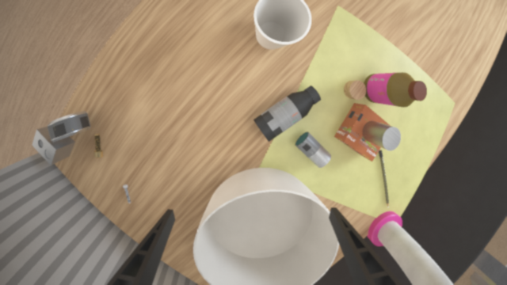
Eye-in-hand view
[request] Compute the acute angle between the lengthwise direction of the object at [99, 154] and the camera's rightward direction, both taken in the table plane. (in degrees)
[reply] 85°.
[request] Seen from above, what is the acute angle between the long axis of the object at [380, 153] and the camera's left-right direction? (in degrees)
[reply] 69°.
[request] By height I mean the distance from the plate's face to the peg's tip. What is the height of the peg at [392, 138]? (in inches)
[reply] 2.5 inches.
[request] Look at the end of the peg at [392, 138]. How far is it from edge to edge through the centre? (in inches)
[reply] 1.5 inches.
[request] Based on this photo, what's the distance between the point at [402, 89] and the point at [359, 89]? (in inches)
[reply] 3.5 inches.
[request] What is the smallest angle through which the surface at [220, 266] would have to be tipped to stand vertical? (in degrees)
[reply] 5°.
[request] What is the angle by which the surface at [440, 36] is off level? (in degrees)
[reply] 0°.
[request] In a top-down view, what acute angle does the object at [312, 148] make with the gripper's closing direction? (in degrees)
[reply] 43°.
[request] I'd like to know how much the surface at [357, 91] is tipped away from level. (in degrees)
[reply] 0°.
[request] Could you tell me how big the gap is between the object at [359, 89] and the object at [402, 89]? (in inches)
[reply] 0.3 inches.
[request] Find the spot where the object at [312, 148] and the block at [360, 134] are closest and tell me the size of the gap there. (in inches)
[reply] 1.1 inches.
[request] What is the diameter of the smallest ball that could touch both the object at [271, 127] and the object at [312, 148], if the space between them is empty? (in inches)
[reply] 1.1 inches.
